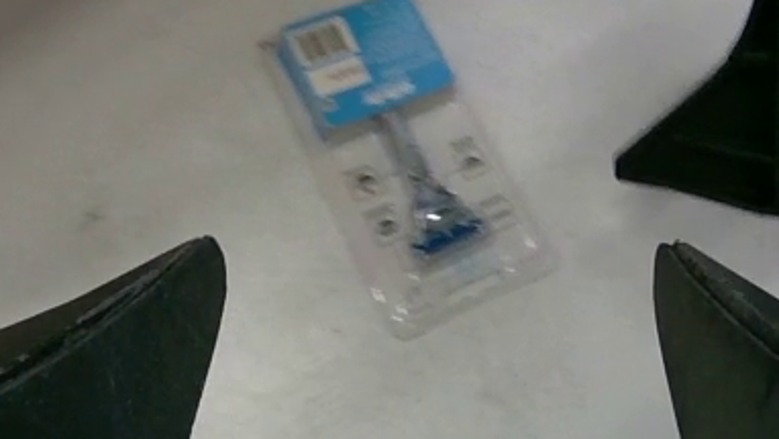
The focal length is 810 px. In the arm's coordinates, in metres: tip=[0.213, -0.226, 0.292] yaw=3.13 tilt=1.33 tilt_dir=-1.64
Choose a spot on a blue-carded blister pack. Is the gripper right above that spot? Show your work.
Blue-carded blister pack: at (421, 194)
Where the gripper would land: (338, 432)
Gap right in the image: about 0.037 m
Gap up in the image: about 0.128 m
Image right, in the arm's axes = (cos(yaw), sin(yaw)) = (cos(3.13), sin(3.13)) = (-1.000, 0.012)
Image up, in the arm's axes = (-sin(yaw), cos(yaw)) = (-0.012, -1.000)
Move = gap right * image right + gap up * image up = 0.037 * (-1.000, 0.012) + 0.128 * (-0.012, -1.000) = (-0.039, -0.128) m
Target = tip + move = (0.213, -0.226) + (-0.039, -0.128) = (0.174, -0.354) m
Distance to move = sqrt((-0.039)^2 + (-0.128)^2) = 0.134 m
Lined up (within 0.02 m)? 0.134 >= 0.02, so no
